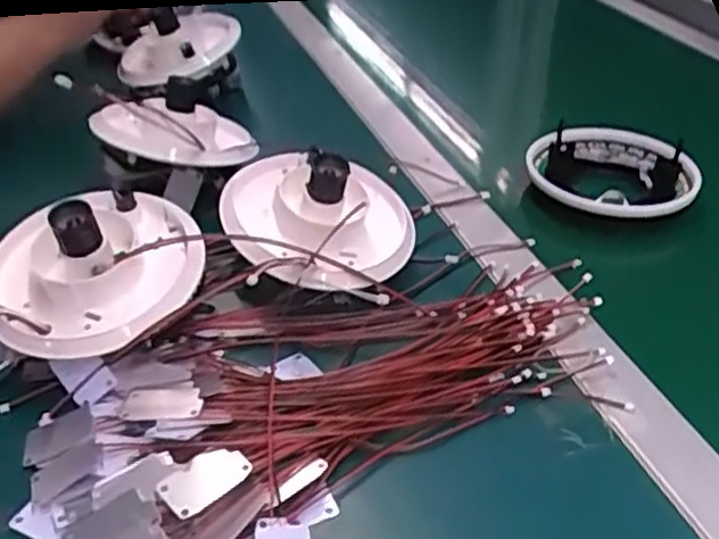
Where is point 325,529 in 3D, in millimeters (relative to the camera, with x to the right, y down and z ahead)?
(-16, 122, 361)

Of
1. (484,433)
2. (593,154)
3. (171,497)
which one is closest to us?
(171,497)

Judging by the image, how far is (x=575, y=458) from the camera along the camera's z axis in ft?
1.283

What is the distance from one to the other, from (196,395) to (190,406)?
0.041ft

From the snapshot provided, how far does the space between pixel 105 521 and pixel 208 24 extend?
1.991 feet

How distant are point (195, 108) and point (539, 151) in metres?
0.276

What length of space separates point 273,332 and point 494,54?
42.69 inches

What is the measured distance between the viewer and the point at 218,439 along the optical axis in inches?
14.97

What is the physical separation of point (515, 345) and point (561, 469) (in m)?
0.083

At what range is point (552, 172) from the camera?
2.031ft

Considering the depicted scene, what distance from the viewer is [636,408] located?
41.4 centimetres

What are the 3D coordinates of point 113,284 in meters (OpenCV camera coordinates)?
(-0.138, 0.009, 0.434)

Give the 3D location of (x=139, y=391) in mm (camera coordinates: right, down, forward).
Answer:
(-117, 65, 410)

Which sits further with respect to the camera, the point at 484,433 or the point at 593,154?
the point at 593,154

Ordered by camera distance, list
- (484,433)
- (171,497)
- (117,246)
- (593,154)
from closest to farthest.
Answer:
(171,497) → (484,433) → (117,246) → (593,154)

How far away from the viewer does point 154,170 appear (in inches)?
23.37

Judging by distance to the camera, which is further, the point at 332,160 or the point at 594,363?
the point at 332,160

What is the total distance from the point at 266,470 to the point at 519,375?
0.153 m

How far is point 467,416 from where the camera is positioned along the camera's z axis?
1.351ft

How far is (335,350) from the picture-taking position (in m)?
0.456

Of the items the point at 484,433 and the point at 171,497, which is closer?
the point at 171,497

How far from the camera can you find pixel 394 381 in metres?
0.421

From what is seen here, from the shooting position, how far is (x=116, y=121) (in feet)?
2.152
